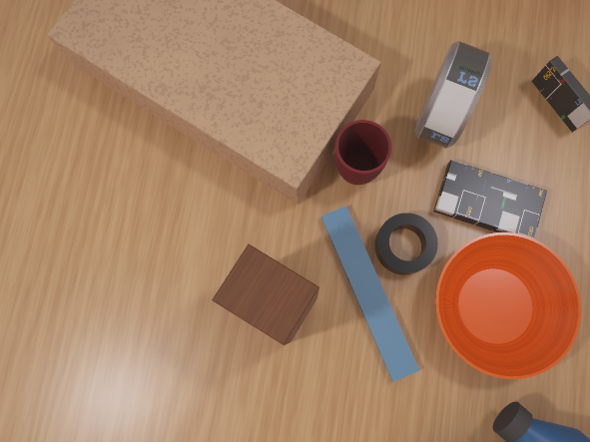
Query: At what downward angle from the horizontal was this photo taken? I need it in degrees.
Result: 78°.
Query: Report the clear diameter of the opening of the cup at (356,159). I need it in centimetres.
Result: 4.1 centimeters.
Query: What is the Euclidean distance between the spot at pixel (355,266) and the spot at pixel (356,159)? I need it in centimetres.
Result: 10.0 centimeters.
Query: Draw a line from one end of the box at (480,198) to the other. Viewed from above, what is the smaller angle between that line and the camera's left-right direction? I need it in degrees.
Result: 19°.
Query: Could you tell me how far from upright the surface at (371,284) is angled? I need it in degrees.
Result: 90°.
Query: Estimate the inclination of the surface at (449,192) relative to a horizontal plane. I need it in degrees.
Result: 0°.
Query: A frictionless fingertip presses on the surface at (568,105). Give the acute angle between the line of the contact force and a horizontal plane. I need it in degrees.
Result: 0°.
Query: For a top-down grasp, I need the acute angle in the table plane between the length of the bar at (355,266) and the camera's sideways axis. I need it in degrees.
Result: 68°.
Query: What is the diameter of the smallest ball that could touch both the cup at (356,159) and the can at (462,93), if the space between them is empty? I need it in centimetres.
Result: 3.0 centimeters.
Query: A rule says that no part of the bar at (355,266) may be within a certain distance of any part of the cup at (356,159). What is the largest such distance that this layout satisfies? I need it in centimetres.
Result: 2.0 centimeters.
